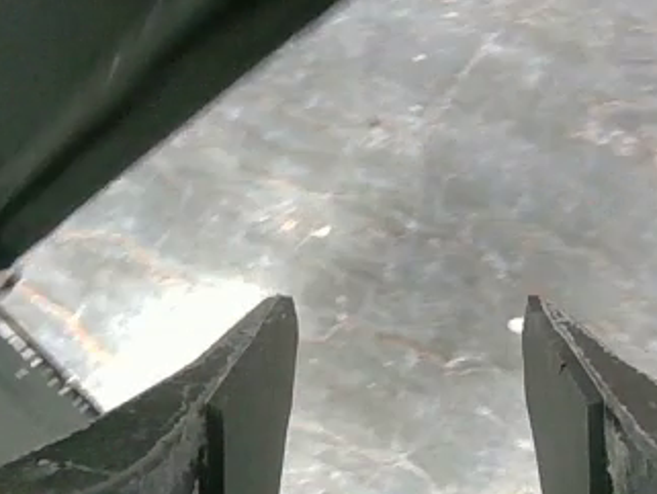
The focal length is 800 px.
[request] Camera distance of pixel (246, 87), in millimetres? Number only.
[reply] 393
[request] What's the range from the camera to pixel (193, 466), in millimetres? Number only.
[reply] 86
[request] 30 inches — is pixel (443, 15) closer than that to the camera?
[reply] Yes
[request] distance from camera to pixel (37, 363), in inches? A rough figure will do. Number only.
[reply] 15
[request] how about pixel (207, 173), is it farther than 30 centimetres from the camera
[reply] Yes
